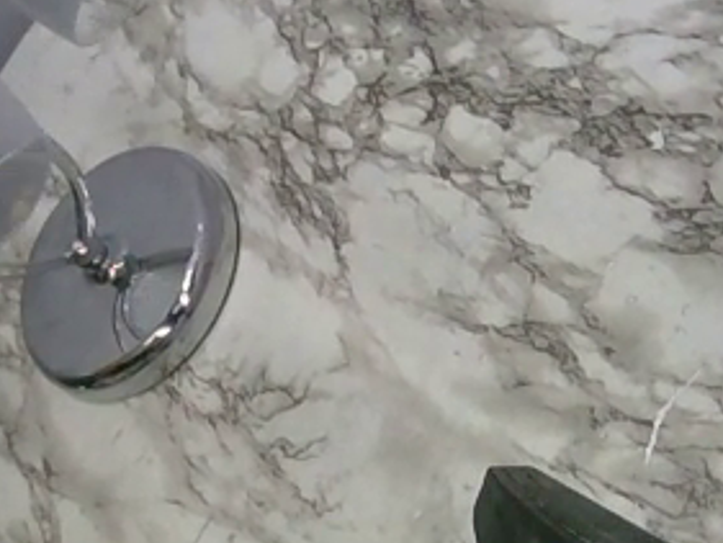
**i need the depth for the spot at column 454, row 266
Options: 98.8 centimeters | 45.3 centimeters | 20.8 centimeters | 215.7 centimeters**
45.3 centimeters

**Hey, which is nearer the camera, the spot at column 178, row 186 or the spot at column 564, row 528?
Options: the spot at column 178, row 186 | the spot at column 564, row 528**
the spot at column 564, row 528

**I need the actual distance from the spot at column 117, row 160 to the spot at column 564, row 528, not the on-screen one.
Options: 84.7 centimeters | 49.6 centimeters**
49.6 centimeters

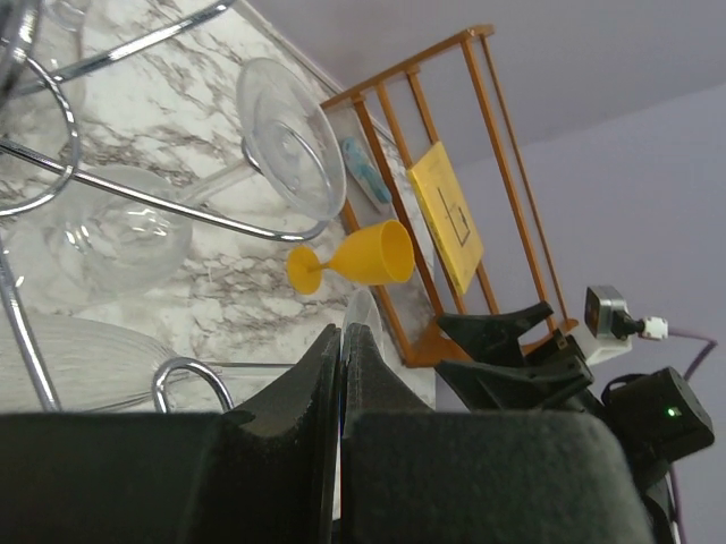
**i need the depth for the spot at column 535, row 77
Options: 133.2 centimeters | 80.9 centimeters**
80.9 centimeters

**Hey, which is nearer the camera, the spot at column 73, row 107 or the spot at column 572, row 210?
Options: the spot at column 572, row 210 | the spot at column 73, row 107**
the spot at column 73, row 107

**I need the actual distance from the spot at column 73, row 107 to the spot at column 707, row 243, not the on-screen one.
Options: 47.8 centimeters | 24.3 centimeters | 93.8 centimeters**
93.8 centimeters

